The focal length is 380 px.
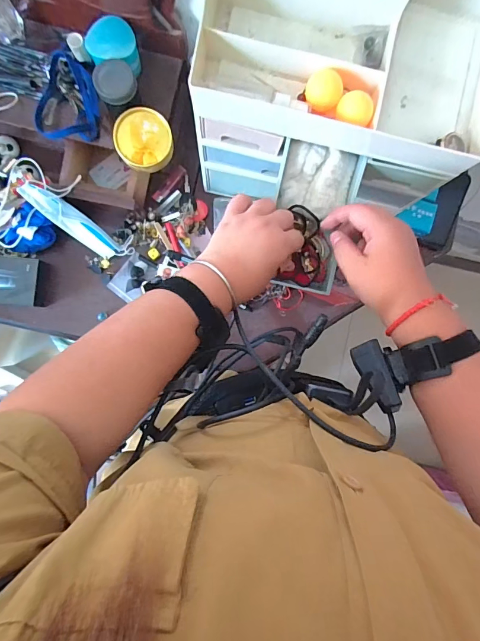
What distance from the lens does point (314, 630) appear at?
0.445 feet

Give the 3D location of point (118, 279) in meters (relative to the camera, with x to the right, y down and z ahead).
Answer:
(-0.214, -0.072, 0.668)

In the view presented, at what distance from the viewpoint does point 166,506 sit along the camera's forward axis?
17.1cm

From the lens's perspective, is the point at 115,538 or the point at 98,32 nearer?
the point at 115,538

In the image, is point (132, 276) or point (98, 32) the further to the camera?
point (132, 276)

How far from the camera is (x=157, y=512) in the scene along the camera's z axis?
0.168 meters

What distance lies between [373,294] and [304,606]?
0.927 feet

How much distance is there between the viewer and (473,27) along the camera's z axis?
0.438 metres

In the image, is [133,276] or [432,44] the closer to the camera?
[432,44]

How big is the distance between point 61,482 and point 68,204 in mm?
480

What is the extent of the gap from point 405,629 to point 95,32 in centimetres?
69.2

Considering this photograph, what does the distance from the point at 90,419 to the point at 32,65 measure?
1.869 feet

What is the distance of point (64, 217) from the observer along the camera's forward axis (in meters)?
0.610

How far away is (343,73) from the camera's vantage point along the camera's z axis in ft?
1.318

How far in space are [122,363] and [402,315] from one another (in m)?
0.256

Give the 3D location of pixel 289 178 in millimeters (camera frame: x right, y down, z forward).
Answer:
(61, -175, 468)

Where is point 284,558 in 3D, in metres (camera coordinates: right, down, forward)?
(0.018, 0.096, 0.153)

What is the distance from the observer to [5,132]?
0.649 meters

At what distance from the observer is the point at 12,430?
0.820ft

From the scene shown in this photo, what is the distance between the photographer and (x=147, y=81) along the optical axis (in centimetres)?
58.7

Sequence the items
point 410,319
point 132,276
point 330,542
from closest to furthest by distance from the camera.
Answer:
point 330,542 < point 410,319 < point 132,276

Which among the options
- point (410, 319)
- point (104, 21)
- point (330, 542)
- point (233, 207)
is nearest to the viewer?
point (330, 542)

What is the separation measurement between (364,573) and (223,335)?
1.021 ft
